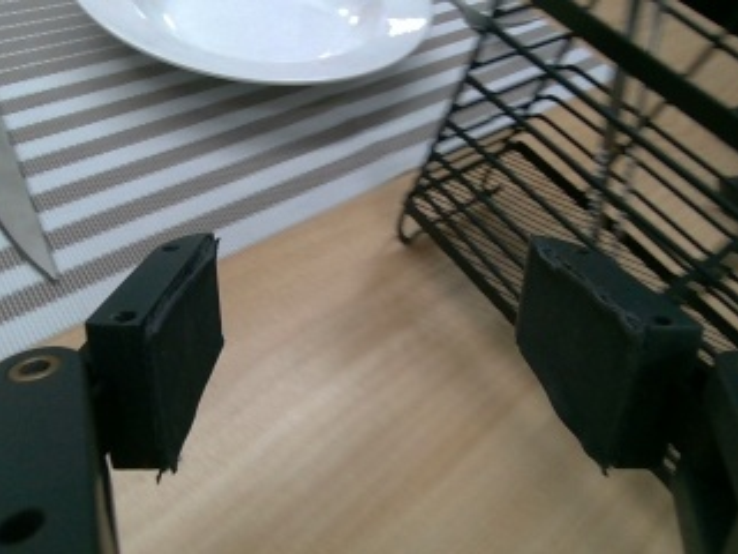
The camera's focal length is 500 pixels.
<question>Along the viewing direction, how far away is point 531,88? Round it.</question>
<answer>The camera depth at point 531,88 is 34 centimetres.</answer>
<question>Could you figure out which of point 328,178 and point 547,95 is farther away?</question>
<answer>Of point 328,178 and point 547,95, the more distant from the viewpoint is point 547,95.</answer>
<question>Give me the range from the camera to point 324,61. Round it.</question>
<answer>The depth of point 324,61 is 26 centimetres.</answer>
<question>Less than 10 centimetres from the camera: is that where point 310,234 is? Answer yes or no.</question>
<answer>No</answer>
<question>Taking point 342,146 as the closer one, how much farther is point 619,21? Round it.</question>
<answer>The extra depth of point 619,21 over point 342,146 is 15 centimetres.</answer>
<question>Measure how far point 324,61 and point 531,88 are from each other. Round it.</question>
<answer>The direct distance between point 324,61 and point 531,88 works out to 16 centimetres.</answer>
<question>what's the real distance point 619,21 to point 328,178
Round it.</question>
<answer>The direct distance between point 619,21 and point 328,178 works out to 32 centimetres.</answer>
